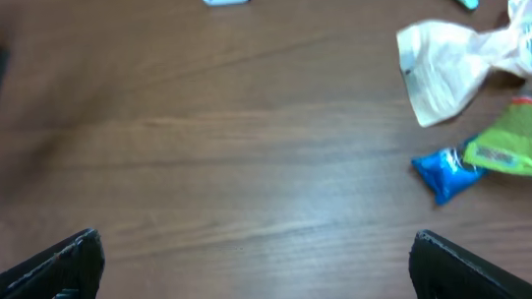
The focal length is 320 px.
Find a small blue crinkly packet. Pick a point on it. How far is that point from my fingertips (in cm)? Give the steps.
Where the fingertips would meet: pixel (254, 246), depth ~ 9.5 cm
Small blue crinkly packet: pixel (446, 172), depth ~ 35.8 cm
Ahead = object depth - fingertip depth = 35.8 - 9.5 = 26.3 cm
Right of the fingertips ~ 21.7 cm
Down from the fingertips ~ 1.4 cm
Total distance = sqrt(ahead**2 + right**2 + down**2) = sqrt(26.3**2 + 21.7**2 + 1.4**2) = 34.1 cm
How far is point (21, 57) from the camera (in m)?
0.664
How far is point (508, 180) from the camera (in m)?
0.368
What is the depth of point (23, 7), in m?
0.728
